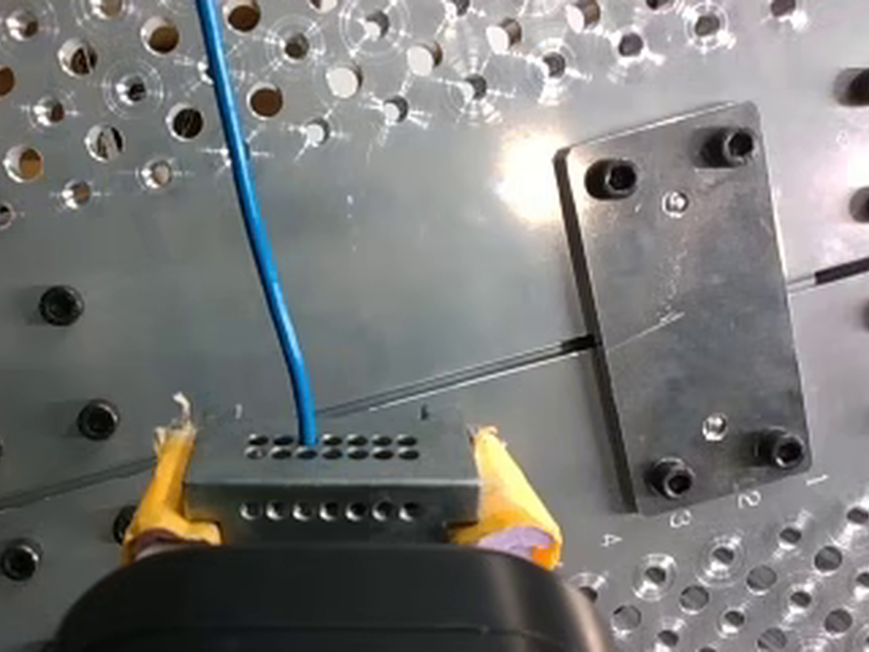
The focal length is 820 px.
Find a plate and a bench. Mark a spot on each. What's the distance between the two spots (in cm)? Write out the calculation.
Plate: pixel (685, 297), depth: about 21.1 cm
Bench: pixel (539, 177), depth: about 20.7 cm
Gap in the image plane: about 4.9 cm
Depth gap = 21.1 - 20.7 = 0.4 cm
Straight-line distance = sqrt(gap in the image plane^2 + depth gap^2) = sqrt(4.9^2 + 0.4^2) = 4.9 cm
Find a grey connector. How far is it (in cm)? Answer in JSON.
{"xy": [324, 465], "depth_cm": 11.5}
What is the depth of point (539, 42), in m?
0.201
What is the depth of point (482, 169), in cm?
20.6
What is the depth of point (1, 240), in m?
0.200
